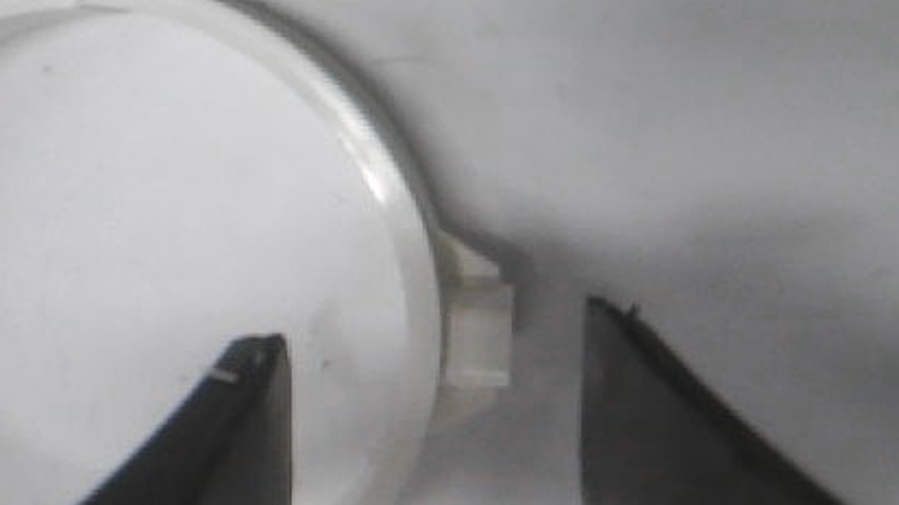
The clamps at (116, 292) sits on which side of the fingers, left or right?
left

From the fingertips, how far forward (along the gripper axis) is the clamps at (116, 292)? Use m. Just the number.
0.078

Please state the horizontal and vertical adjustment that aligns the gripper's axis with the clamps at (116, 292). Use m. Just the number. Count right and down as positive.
(-0.061, 0.030)

